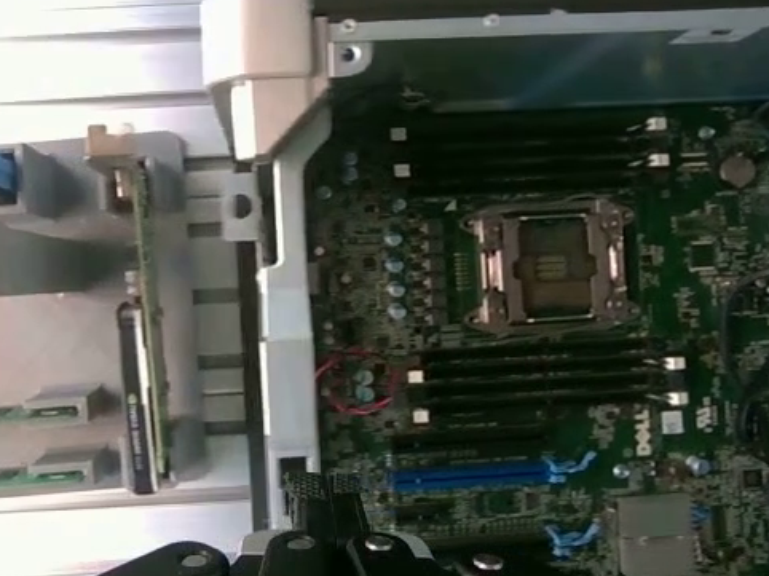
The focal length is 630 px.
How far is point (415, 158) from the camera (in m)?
0.360
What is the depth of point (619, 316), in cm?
36.1
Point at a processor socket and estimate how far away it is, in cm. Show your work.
Location: (552, 259)
Opposite edges: (480, 270), (622, 261)
Span in the image = √((622 - 480)² + (270 - 261)²) = 142 px
Physical span ≈ 8.3 cm
Distance = focal length · physical span / span in the image = 630 · 8.3 / 142 = 36.8 cm
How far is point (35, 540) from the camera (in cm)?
37.1
